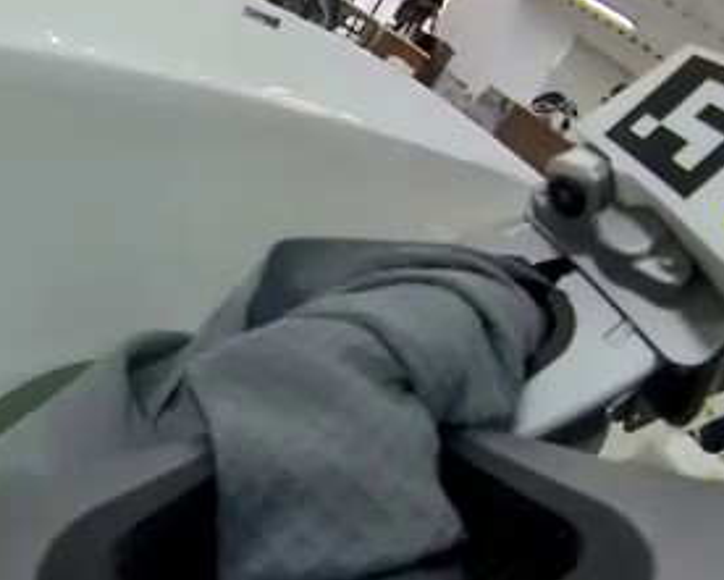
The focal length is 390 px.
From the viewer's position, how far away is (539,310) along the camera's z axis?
0.14 m

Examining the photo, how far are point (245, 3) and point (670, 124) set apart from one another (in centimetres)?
91.5

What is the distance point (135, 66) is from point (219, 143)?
0.242 feet

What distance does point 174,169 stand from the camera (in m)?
0.22

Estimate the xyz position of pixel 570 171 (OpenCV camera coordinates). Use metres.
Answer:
(0.079, -0.043, 0.136)

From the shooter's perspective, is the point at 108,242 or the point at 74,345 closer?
the point at 108,242

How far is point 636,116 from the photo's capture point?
0.13 m

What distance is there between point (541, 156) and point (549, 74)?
15.348ft

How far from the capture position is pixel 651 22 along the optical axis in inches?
138.93

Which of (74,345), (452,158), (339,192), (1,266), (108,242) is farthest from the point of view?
(452,158)

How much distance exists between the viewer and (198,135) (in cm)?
21.4

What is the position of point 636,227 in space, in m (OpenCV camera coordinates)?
(0.100, -0.021, 0.128)

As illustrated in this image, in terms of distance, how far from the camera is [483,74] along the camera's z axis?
18.884ft

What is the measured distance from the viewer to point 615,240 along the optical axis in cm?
13.1

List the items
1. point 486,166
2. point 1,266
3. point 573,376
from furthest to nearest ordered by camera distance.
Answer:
point 486,166 > point 1,266 > point 573,376

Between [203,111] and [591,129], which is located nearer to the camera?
[591,129]

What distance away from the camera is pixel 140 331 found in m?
0.32

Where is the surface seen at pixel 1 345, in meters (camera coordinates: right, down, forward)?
(-0.256, 0.047, 0.221)

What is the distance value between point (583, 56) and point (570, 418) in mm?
6712

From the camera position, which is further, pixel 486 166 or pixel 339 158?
pixel 486 166

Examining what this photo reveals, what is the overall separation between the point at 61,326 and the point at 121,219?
10.8 cm

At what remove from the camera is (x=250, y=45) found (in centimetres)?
80.8

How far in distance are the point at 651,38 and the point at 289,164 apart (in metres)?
6.12
